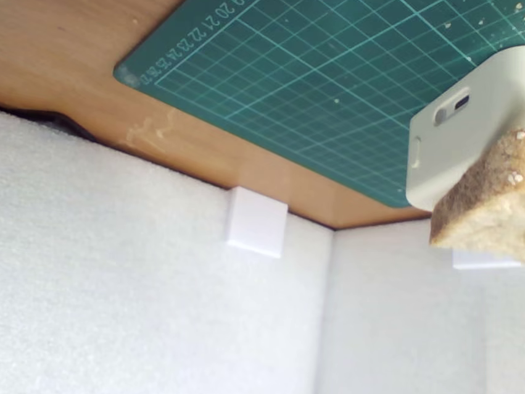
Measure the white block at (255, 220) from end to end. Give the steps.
Actual size ≈ 6.7 cm
Edges: (249, 249), (262, 195)
Size in pixels = √((262 - 249)² + (249 - 195)²) = 56 px
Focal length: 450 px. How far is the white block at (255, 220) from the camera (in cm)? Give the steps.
Distance from the camera = focal length · actual size / size in pixels = 450 · 6.7 / 56 = 53.8 cm
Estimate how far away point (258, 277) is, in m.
0.534
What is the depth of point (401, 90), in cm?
30.0
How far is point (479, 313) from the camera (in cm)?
45.3
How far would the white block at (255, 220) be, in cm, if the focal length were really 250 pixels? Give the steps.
Distance from the camera = focal length · actual size / size in pixels = 250 · 6.7 / 56 = 29.9 cm
